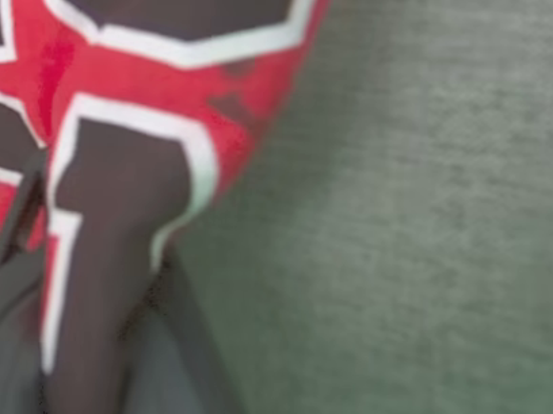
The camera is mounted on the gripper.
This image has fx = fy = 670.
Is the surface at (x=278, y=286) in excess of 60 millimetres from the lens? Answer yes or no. yes
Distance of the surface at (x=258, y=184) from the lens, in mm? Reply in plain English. The estimated depth of the surface at (x=258, y=184) from the camera is 111 millimetres.
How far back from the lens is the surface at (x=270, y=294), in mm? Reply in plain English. The surface at (x=270, y=294) is at a depth of 112 millimetres.
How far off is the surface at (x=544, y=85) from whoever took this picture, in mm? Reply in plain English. Along the camera's viewing axis, the surface at (x=544, y=85) is 105 millimetres out.
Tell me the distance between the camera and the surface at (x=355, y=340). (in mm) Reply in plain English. Relative to the camera, the surface at (x=355, y=340) sits at a depth of 109 millimetres.
